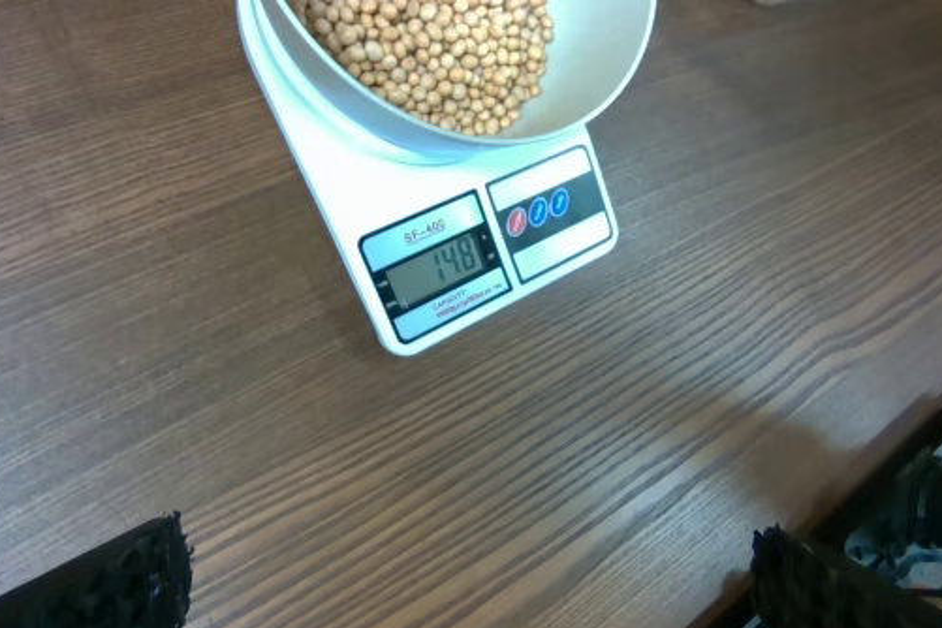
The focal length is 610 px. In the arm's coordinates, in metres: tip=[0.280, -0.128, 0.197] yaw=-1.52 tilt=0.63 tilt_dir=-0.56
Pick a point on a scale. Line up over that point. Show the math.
Scale: pixel (448, 254)
Spot straight below the gripper: (313, 428)
Gap right in the picture ≈ 0.061 m
Gap up in the picture ≈ 0.084 m
Picture right, in the arm's axes = (cos(yaw), sin(yaw)) = (cos(-1.52), sin(-1.52)) = (0.051, -0.999)
Picture up, in the arm's axes = (-sin(yaw), cos(yaw)) = (0.999, 0.051)
Move = gap right · picture right + gap up · picture up = 0.061 · (0.051, -0.999) + 0.084 · (0.999, 0.051) = (0.087, -0.057) m
Goal = tip + move = (0.280, -0.128) + (0.087, -0.057) = (0.367, -0.185) m
Length of the move = √(0.087² + (-0.057)²) = 0.104 m
Lined up before moving (within 0.02 m)? 0.104 ≥ 0.02, so no
